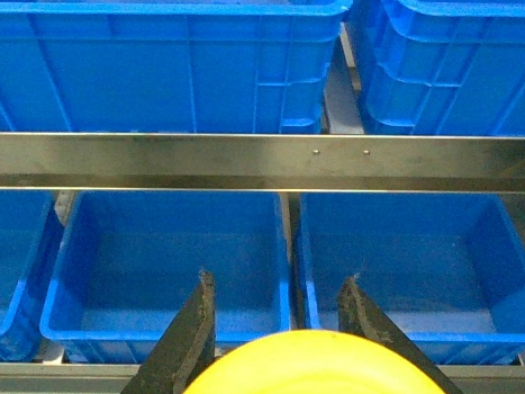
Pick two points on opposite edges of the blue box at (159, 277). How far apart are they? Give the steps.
Real span: about 42.2 cm
Endpoints: (53, 277), (288, 277)
Span in the image = 288 - 53 = 235 px
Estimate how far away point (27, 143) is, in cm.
47.9
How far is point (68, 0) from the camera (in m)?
0.669
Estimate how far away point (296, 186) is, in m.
0.532
